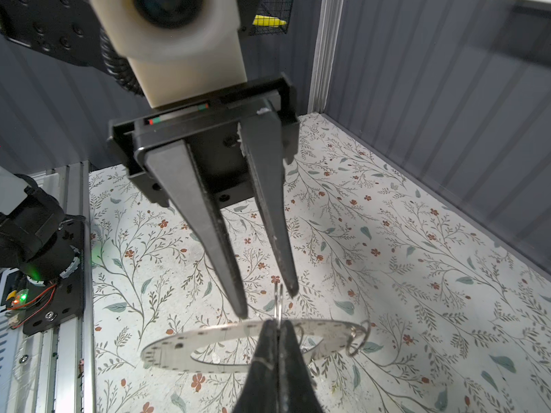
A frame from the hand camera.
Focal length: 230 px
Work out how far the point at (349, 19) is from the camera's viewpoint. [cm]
64.1 cm
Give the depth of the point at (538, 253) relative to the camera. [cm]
45.0 cm
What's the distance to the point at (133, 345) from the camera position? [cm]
33.7 cm
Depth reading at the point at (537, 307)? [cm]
38.3 cm
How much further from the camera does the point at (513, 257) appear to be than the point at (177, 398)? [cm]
14.6 cm
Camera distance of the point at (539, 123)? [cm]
39.0 cm
